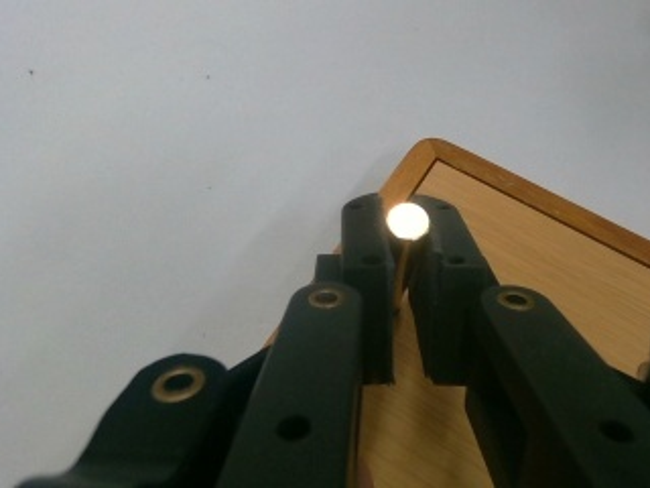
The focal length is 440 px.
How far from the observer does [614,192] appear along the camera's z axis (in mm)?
160

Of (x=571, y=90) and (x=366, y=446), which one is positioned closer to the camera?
(x=366, y=446)

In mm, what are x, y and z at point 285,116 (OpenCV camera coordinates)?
(-15, -49, 173)

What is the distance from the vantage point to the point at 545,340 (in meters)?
0.061

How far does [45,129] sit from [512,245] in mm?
164

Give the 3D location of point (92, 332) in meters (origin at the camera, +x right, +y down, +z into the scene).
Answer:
(-0.065, 0.025, 0.129)

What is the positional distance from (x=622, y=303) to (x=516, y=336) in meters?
0.073

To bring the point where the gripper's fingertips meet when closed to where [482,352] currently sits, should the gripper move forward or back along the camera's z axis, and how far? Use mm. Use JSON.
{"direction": "back", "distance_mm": 34}

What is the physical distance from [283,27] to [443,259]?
16.3 cm

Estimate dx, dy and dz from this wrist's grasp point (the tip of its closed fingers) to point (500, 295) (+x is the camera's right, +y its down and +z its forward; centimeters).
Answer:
(1.5, 1.3, -3.5)

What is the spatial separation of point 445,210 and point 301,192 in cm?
6.7

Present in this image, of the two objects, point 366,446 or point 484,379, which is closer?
point 484,379

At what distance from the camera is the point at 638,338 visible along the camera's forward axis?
0.345 feet

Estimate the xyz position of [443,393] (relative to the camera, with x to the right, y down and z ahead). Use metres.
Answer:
(0.027, 0.033, 0.097)

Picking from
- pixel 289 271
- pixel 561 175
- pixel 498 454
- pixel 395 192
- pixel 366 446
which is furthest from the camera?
pixel 561 175

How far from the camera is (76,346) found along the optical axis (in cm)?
12.7

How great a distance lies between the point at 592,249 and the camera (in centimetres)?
12.1

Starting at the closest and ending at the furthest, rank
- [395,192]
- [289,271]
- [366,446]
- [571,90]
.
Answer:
[366,446] < [395,192] < [289,271] < [571,90]

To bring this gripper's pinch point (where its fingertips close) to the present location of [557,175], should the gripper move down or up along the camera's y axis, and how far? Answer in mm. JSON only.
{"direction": "up", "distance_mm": 22}

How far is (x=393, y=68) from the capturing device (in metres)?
0.191

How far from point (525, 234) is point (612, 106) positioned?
0.366 ft

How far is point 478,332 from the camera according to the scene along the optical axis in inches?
2.80

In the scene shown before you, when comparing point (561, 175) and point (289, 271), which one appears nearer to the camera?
point (289, 271)

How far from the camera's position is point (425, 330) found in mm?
85

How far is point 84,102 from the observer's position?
6.83 inches

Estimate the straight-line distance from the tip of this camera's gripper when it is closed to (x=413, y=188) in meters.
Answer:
0.022

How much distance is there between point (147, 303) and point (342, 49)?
0.135 m
